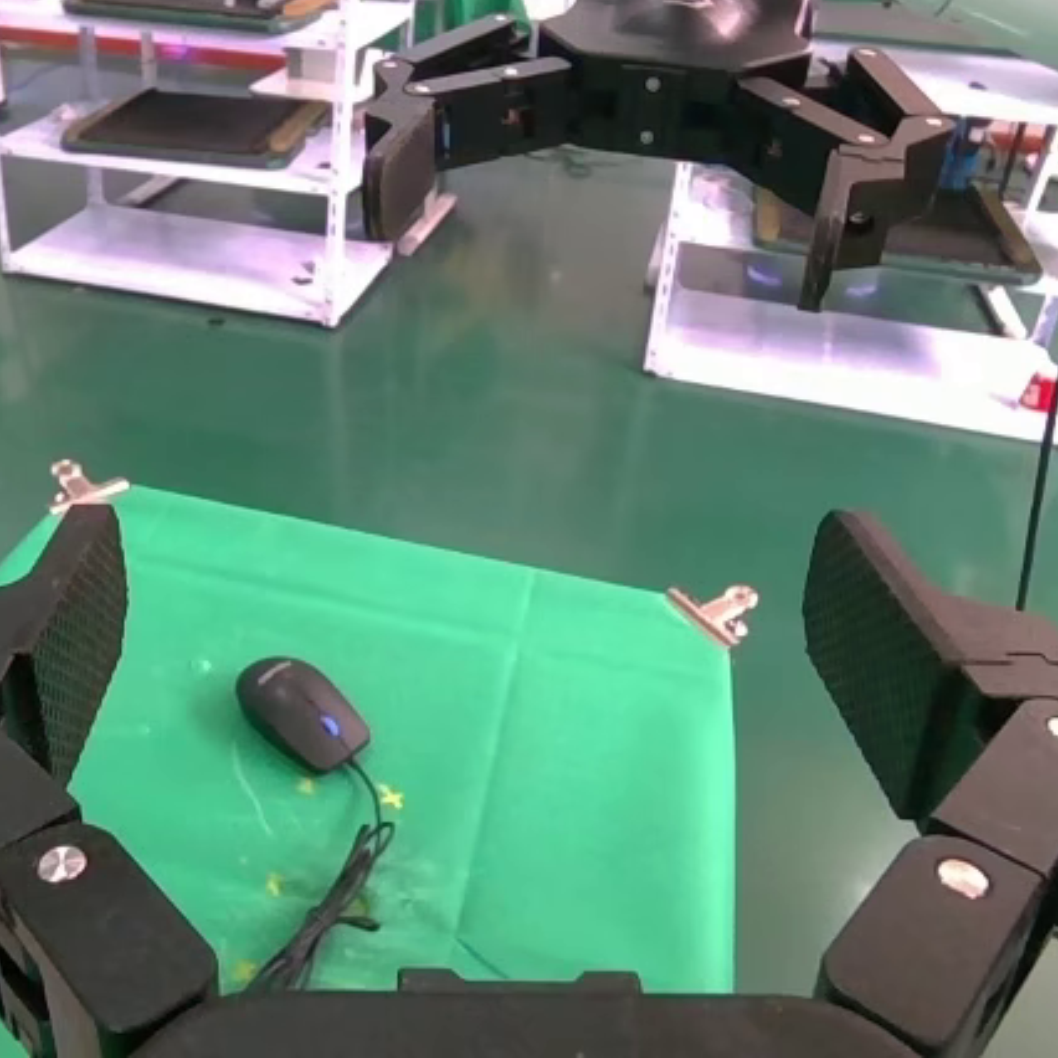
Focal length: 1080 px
(1) The mouse — real length? Round it. Write numbers in words.
Solution: Nine centimetres.
(2) the mouse broader than 10 centimetres
Solution: No.
